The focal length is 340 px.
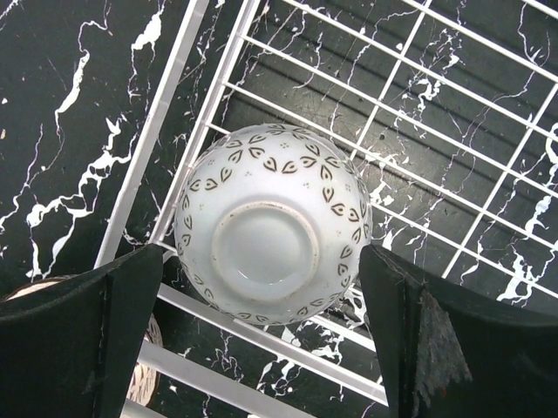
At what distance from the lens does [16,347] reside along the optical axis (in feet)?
0.208

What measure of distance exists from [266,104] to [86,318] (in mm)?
186

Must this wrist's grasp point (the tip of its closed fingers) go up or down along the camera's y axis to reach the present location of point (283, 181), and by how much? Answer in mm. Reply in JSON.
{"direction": "up", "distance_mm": 31}

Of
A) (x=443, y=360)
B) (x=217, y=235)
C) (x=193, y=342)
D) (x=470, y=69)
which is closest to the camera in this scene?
(x=443, y=360)

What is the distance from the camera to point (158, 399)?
0.290m

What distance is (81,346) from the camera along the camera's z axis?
85 mm

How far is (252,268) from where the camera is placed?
6.07 inches

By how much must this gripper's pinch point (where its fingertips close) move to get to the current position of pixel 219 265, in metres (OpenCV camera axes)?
(-0.019, 0.007, 0.006)

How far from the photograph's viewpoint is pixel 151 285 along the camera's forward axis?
5.30 inches

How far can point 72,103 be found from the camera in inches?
9.61

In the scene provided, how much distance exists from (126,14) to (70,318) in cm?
22.6

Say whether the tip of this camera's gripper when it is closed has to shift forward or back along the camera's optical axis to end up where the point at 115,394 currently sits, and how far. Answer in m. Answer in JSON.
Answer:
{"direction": "back", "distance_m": 0.045}

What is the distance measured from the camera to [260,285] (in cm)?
15.6

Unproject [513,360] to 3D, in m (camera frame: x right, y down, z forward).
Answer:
(0.039, 0.025, 0.057)

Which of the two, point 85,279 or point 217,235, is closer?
point 85,279

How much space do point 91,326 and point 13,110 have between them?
23.8 cm

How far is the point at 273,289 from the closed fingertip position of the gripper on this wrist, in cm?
2.1

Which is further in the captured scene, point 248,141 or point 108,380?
point 248,141

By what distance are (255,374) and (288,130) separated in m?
0.206

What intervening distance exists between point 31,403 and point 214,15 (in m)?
0.233

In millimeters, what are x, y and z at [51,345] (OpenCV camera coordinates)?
(-49, 29, 74)

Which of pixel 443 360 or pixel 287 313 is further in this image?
pixel 287 313

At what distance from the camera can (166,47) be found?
234 millimetres

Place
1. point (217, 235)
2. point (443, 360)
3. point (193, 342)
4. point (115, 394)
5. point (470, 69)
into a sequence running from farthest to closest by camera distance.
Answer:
1. point (193, 342)
2. point (470, 69)
3. point (217, 235)
4. point (115, 394)
5. point (443, 360)

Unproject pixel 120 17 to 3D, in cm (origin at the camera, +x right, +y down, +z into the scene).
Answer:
(-10.8, -13.3, 23.1)

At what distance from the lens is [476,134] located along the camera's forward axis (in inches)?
9.25

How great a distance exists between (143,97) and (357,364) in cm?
26.1
